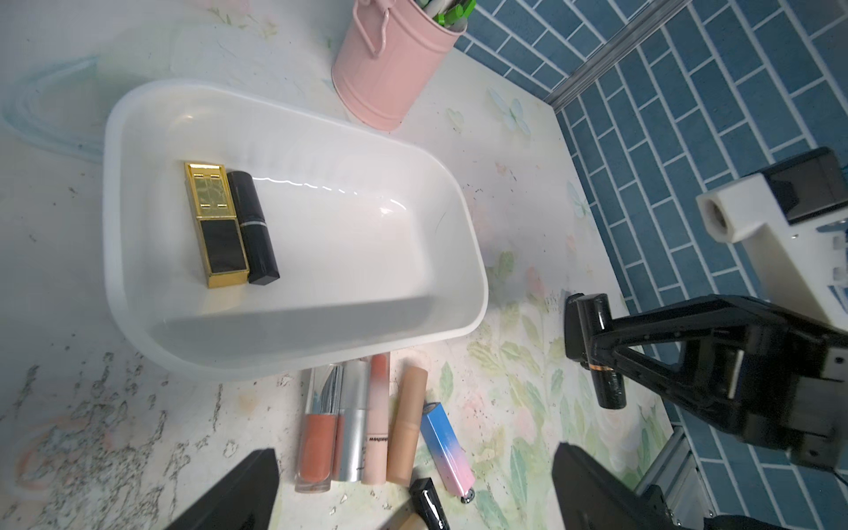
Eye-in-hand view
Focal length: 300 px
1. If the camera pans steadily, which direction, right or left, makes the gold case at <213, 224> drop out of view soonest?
Right
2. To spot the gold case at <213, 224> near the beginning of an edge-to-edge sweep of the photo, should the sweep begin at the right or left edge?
Left
